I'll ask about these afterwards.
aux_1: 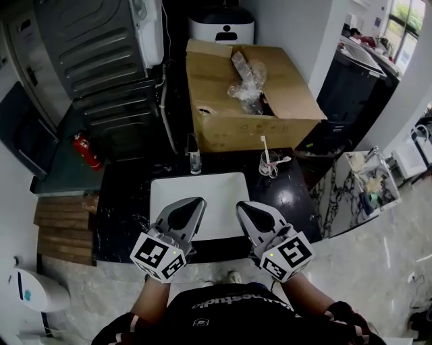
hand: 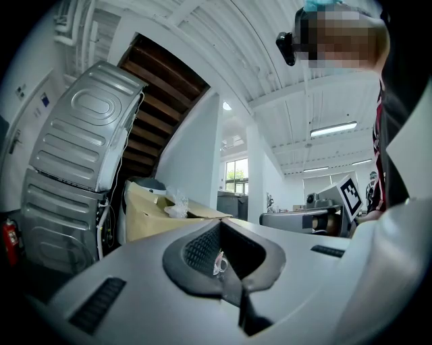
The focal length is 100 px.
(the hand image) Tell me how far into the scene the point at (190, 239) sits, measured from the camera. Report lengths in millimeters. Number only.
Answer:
68
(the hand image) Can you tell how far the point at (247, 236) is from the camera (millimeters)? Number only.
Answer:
69
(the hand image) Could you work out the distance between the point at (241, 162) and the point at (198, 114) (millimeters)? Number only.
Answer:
2187
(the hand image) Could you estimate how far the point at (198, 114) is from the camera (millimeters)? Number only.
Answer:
1598
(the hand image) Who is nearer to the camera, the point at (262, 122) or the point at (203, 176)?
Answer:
point at (203, 176)
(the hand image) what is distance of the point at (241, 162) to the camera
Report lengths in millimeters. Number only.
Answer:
3344
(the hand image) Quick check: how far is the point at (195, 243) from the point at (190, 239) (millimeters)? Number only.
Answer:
6
